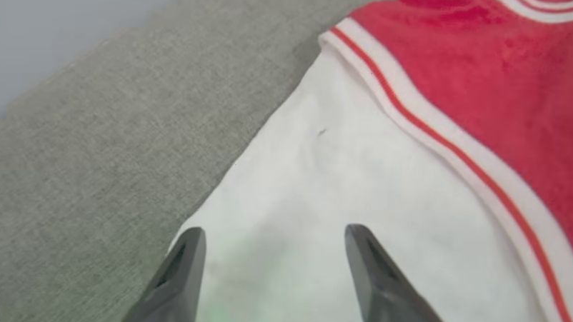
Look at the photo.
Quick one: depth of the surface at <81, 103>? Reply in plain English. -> About 15.8 cm from the camera.
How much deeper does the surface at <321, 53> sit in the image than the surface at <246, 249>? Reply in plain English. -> The gap is 4.6 cm.
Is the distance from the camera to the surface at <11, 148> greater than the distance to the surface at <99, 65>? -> no
